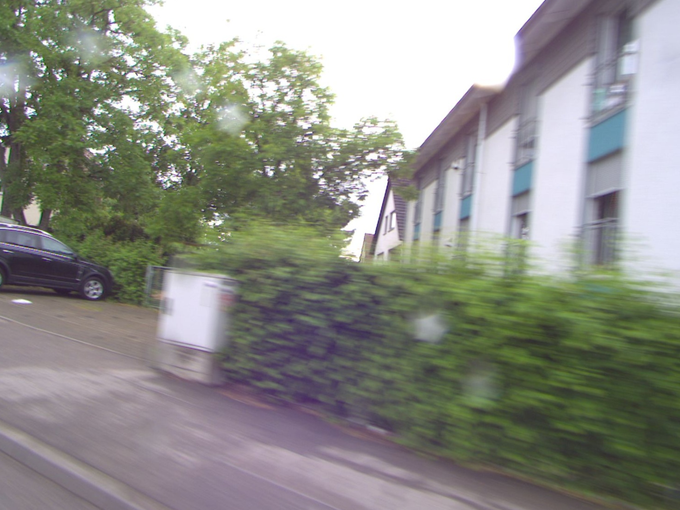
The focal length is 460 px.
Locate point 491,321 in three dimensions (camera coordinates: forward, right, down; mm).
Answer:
(4117, 1352, 571)

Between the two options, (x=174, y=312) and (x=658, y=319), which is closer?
(x=658, y=319)

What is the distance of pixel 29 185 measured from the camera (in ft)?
65.8

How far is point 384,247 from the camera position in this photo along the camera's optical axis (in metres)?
36.2

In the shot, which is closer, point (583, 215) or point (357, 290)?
point (357, 290)

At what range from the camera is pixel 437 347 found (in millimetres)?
4208

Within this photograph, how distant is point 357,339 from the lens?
15.5 ft

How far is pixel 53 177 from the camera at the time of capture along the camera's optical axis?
17285 mm

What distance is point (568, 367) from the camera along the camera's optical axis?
12.7 ft

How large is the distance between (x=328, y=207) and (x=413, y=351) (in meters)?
12.3

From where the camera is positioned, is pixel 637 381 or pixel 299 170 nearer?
pixel 637 381

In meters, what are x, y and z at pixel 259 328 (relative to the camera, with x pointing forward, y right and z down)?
(5.14, -0.92, 0.81)

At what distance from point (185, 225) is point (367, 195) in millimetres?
6735

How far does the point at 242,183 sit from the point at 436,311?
39.8 feet

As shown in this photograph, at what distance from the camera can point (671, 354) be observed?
3650 millimetres

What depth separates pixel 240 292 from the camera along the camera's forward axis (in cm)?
535

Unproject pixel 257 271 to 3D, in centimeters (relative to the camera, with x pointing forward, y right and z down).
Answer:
(524, -95, 18)

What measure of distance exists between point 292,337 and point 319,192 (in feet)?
42.3

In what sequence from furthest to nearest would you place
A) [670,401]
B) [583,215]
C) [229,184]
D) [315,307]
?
[229,184]
[583,215]
[315,307]
[670,401]

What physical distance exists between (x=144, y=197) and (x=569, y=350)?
68.4 feet

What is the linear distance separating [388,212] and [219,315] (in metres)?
31.5

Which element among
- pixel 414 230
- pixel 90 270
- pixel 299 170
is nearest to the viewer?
pixel 90 270

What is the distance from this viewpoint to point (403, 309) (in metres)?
4.39
